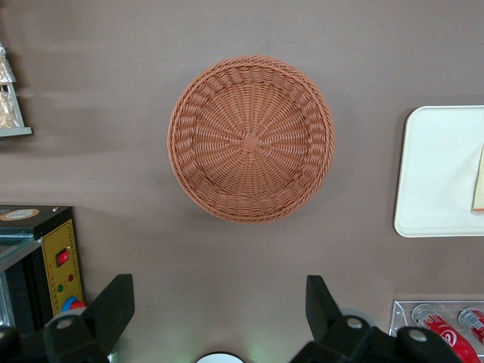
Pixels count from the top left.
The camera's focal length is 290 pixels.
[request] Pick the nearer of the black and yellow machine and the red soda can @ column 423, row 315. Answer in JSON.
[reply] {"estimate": "black and yellow machine"}
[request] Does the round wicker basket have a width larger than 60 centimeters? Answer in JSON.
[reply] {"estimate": false}
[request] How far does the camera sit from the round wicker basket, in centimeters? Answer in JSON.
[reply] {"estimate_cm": 55.2}
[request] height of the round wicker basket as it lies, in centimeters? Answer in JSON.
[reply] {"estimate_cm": 5.9}
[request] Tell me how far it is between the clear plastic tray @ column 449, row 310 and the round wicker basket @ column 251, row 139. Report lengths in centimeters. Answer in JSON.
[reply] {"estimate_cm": 59.3}
